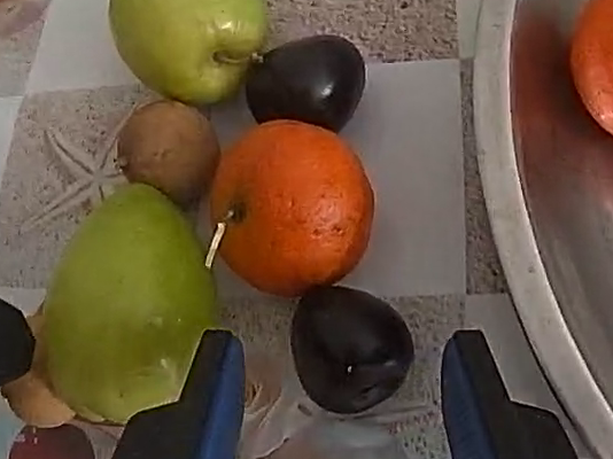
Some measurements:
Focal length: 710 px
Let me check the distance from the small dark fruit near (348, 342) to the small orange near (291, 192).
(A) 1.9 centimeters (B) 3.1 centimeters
B
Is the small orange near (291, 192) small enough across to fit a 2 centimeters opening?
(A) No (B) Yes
A
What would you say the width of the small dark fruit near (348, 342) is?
2.4 centimeters.
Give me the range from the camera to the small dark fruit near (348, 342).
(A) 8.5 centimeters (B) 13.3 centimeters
B
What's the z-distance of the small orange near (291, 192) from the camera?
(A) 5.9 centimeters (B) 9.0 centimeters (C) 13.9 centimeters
C
